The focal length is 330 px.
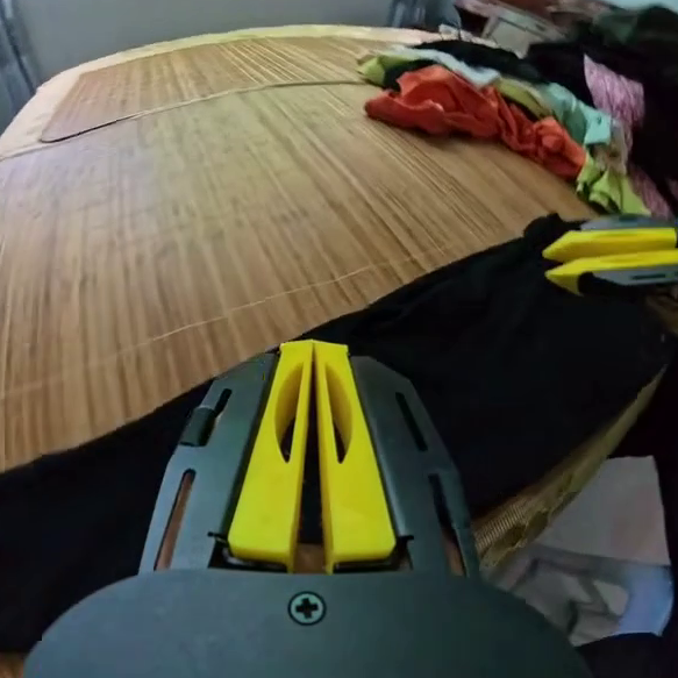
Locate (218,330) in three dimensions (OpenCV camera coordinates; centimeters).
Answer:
(-10.4, -0.8, 27.1)

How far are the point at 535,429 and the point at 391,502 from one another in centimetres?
24.0

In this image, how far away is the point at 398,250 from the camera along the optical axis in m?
0.35

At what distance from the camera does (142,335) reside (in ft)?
0.85

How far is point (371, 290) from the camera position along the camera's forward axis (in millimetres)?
318

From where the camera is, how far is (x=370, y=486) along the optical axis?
0.241 feet

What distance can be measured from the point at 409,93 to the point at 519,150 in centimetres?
25.6

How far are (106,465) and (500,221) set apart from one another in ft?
1.70

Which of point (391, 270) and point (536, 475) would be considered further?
point (391, 270)

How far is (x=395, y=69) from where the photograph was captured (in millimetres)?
599

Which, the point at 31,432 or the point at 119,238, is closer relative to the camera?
the point at 31,432

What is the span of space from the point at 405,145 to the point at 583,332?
0.39 meters

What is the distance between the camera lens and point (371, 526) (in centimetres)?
6.5

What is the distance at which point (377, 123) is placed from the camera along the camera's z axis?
52.7 cm

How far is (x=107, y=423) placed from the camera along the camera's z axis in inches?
8.48

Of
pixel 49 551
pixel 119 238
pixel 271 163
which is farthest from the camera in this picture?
pixel 271 163

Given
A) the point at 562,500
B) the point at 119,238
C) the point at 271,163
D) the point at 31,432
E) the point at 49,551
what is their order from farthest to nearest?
the point at 271,163, the point at 119,238, the point at 562,500, the point at 31,432, the point at 49,551

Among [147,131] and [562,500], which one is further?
[147,131]

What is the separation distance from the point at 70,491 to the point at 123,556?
6.5 cm

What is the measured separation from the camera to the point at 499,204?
44.2cm

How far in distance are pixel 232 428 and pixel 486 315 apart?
0.28 metres

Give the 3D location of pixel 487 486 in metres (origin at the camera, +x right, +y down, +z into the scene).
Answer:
(0.114, 0.108, 0.219)

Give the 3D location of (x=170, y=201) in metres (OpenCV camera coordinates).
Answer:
(-0.205, -0.173, 0.355)
